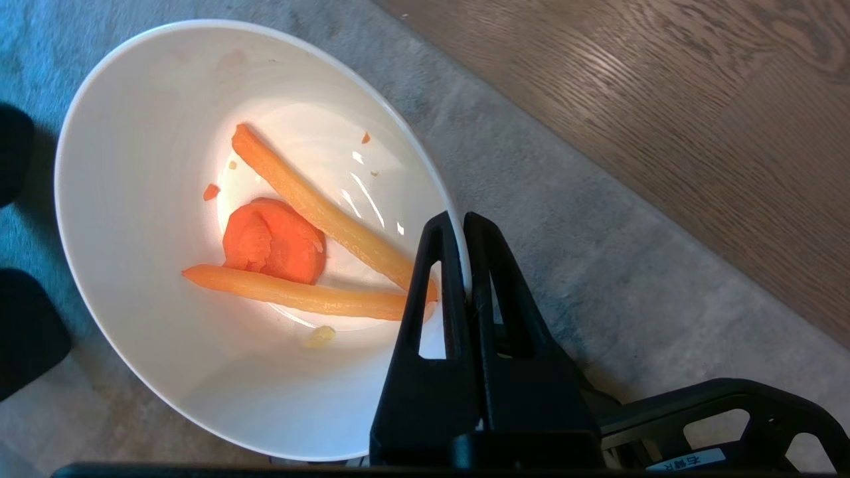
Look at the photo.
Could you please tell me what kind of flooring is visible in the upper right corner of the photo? Brown wood-grain flooring
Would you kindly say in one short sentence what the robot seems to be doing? The gripper seems to be holding a container by its rim, perhaps to move it or tip out what is inside.
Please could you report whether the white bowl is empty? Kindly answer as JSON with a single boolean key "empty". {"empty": false}
Give the depth of the dish @ (x=153, y=166) relative to the camera. In mm, please. 137
Determine the distance from the dish @ (x=153, y=166) to the scraps @ (x=271, y=243). In mm, please. 44
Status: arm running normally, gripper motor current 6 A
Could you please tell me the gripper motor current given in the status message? 6 A
